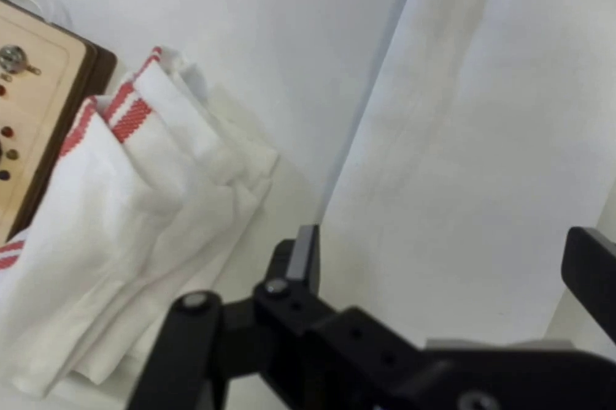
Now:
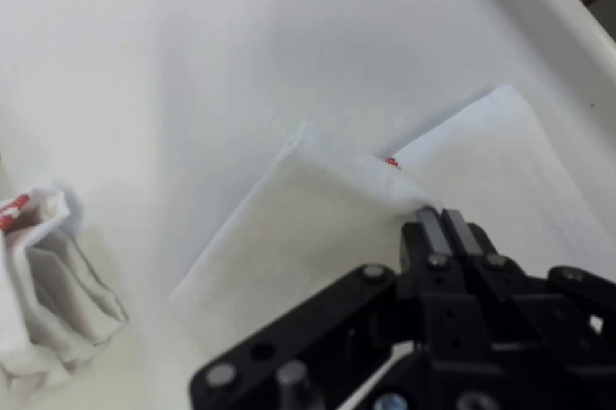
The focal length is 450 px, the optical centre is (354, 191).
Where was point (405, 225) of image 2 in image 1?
moved
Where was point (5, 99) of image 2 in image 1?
[107, 8]
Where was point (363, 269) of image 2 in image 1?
on the gripper
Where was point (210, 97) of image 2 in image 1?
out of view
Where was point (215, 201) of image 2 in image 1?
[315, 19]
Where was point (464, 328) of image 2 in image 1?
on the gripper
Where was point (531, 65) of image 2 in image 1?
out of view
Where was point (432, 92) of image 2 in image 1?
out of view
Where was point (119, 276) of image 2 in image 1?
[260, 124]
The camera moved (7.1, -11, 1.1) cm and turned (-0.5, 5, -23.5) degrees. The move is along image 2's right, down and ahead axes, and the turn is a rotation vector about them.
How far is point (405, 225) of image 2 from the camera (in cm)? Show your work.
Match in image 1: it moved, so can't triangulate
Depth: about 16.8 cm
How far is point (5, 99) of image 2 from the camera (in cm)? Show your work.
Match in image 1: (107, 8)
Lens distortion: small
Without the rotation = (107, 8) rotated by (0.5, -5, 23.5) degrees = (155, -101)
Parallax in y = -101 - 99 = -200 px
Pixels from centre = -101 - 191 = -292 px
Depth = (focal length * move down - pixels from centre * move ahead) / parallax = (450 * (-11) - (-292) * 1.1) / (-200) = (-4950 - (-321.2)) / (-200) = -4628.8 / (-200) = 23.1 cm
